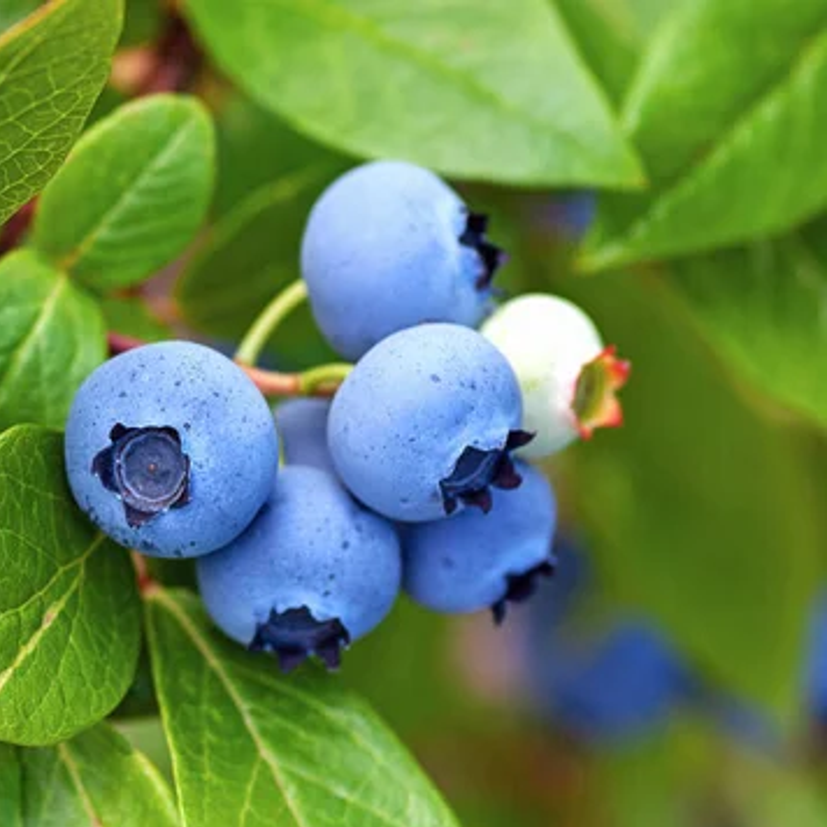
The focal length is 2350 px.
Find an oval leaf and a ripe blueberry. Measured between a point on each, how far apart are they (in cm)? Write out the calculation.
Oval leaf: pixel (1, 607), depth ≈ 16.5 cm
Ripe blueberry: pixel (170, 449), depth ≈ 16.7 cm
Offset across the image ≈ 1.6 cm
Depth offset = 16.7 − 16.5 = 0.2 cm
Distance = √(offset across the image² + depth offset²) = √(1.6² + 0.2²) = 1.6 cm
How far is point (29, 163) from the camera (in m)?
0.163
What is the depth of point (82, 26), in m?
0.158
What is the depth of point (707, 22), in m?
0.224
